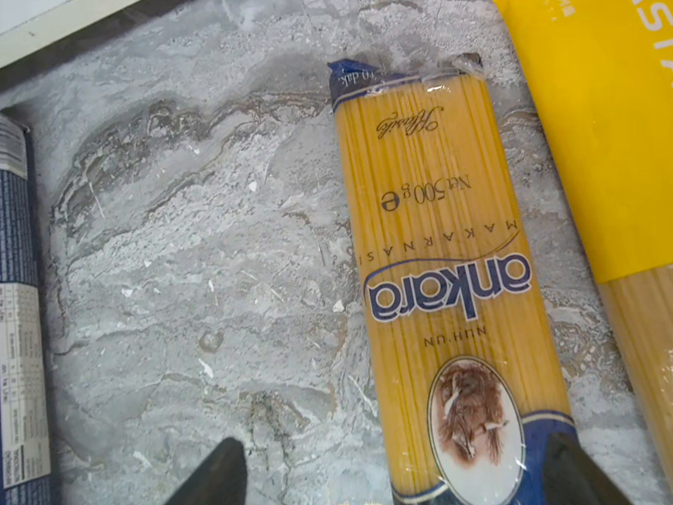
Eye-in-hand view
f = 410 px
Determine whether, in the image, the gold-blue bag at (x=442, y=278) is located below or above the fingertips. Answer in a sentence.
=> The gold-blue bag at (x=442, y=278) appears above the fingertips in the image.
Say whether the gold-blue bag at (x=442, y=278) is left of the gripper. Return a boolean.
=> False
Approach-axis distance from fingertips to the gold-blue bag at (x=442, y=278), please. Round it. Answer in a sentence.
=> The gold-blue bag at (x=442, y=278) lies ahead of the gripper tips, along the gripper axis, by 4 in.
